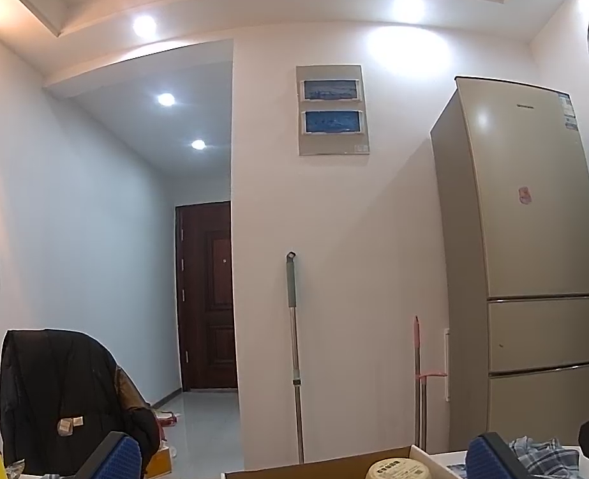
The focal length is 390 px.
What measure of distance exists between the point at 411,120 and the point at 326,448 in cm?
158.2

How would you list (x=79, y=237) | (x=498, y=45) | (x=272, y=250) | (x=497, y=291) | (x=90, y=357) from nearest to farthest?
(x=497, y=291) → (x=90, y=357) → (x=272, y=250) → (x=498, y=45) → (x=79, y=237)

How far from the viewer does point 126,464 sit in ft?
0.302

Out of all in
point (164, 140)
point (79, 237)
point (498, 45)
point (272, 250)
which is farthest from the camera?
point (164, 140)

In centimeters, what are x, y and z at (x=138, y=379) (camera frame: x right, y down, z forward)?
(-140.6, 118.9, 314.5)

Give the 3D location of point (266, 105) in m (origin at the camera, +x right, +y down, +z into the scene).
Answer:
(-0.138, -0.666, 1.862)

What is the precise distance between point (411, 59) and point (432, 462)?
198.6cm

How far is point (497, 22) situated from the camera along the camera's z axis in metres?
1.782

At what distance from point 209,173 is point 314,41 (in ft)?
8.823

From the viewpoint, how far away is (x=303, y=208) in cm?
175.8

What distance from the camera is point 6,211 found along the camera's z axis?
172.9 centimetres

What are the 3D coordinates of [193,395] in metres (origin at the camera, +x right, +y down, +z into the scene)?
(-1.117, 1.654, 3.932)

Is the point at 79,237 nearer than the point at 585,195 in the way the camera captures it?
No

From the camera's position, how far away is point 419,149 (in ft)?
5.817

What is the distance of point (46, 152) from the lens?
212.1cm

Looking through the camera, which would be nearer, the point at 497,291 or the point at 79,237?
the point at 497,291

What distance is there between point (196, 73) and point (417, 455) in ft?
8.337

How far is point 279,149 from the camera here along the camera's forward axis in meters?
1.814

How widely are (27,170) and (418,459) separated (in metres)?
2.425

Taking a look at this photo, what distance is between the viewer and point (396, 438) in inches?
60.12

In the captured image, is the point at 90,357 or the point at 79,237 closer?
the point at 90,357

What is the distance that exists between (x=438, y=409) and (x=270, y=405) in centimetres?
75.8

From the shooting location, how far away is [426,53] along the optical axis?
1.878 meters
